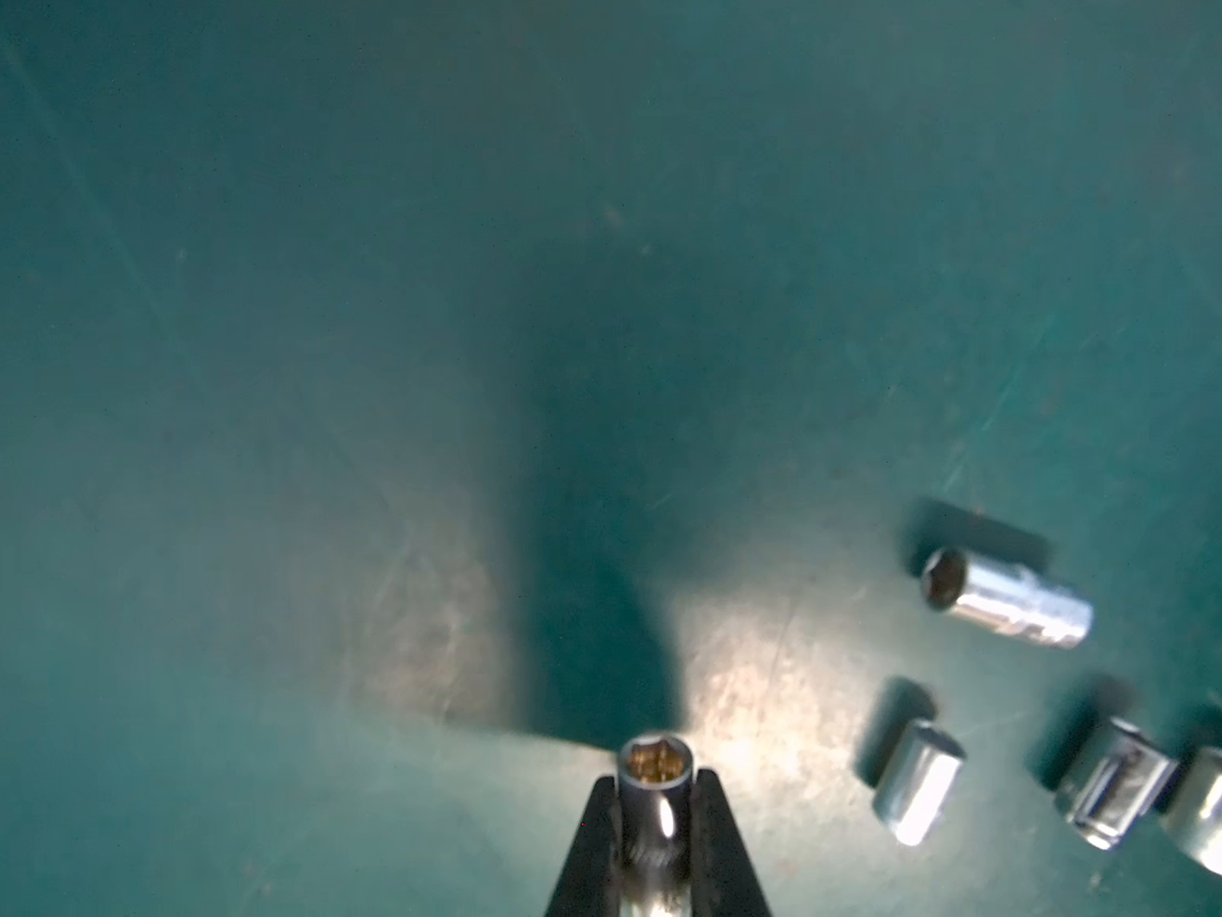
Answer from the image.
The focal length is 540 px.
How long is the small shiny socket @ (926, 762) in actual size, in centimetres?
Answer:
2.1
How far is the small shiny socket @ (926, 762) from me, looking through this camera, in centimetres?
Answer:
10.1
